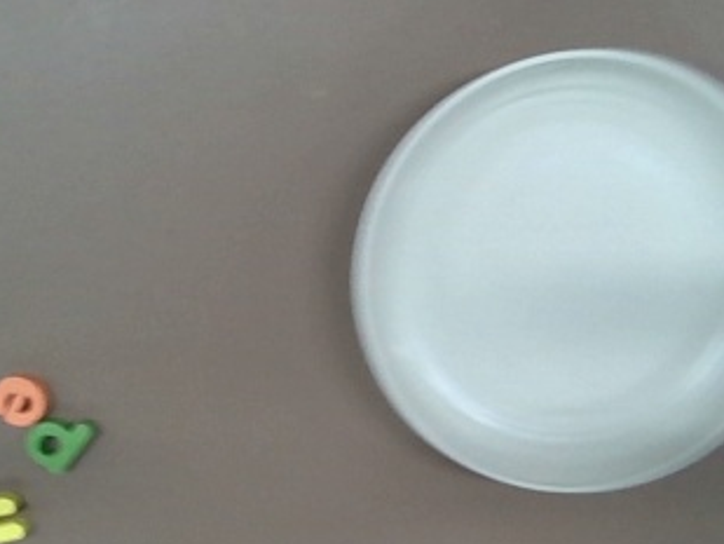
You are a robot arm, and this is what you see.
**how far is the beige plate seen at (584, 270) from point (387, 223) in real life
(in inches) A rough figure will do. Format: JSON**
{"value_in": 4}

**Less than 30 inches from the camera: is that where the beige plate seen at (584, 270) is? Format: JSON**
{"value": true}

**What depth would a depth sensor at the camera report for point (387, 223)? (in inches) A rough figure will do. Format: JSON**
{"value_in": 16}

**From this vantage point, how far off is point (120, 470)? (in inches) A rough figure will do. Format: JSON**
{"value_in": 18}

